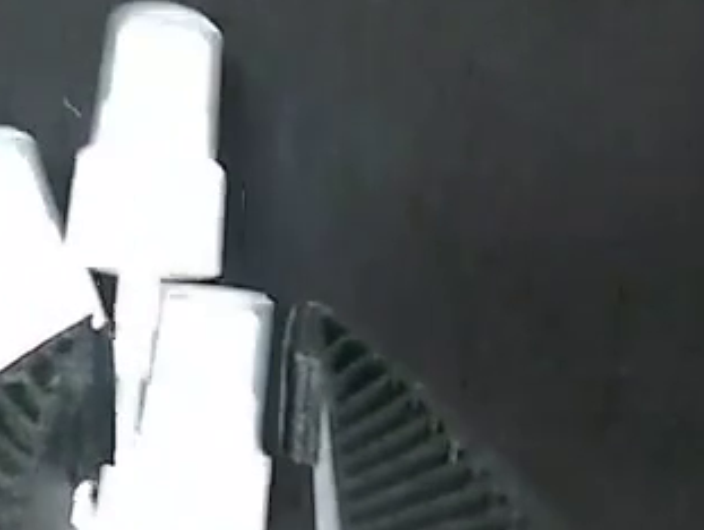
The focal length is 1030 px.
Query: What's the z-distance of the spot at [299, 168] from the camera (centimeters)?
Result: 17.8 centimeters
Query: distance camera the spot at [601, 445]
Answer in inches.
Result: 7.0 inches
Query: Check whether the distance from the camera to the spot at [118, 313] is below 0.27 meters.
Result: yes
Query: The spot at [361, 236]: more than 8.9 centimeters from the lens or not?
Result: yes
